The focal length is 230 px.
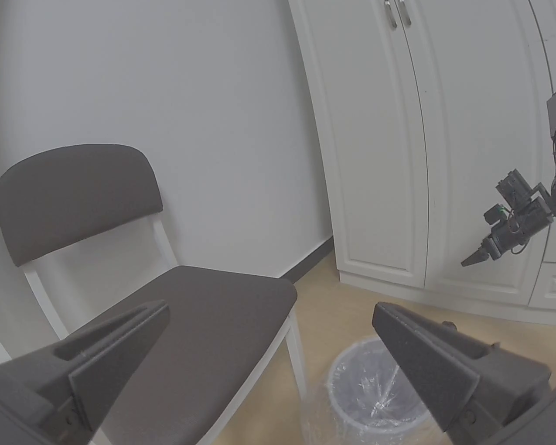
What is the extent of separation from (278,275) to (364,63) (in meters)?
0.956

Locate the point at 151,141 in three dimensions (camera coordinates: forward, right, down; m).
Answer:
(0.604, -0.390, -0.243)

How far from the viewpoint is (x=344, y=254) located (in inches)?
39.34

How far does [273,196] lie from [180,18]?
0.818 meters

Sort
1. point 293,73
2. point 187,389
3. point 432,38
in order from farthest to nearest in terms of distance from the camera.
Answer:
point 293,73 > point 432,38 > point 187,389

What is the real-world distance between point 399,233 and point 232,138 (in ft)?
2.363

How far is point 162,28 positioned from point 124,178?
55.5cm

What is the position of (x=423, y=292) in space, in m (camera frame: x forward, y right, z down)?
(0.797, 0.574, 0.290)

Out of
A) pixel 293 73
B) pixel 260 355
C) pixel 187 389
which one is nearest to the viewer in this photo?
pixel 187 389

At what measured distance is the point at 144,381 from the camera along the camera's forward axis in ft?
0.818

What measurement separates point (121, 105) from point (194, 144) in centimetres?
26.7

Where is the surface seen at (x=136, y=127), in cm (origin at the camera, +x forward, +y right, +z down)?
(56.2, -42.4, -27.6)

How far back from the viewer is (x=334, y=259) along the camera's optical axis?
4.312 feet

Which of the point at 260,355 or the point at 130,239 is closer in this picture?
the point at 260,355

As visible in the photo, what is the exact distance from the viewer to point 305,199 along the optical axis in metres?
1.178

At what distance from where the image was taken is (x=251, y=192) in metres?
0.913

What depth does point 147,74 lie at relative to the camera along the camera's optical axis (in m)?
0.548

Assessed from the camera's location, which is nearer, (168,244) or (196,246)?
(168,244)

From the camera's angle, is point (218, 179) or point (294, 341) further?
point (218, 179)

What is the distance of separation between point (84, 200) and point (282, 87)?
0.949 metres

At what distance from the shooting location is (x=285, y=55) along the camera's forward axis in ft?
3.142

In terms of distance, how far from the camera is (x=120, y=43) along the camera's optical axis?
0.459 m

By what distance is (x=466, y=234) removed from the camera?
60.7 centimetres
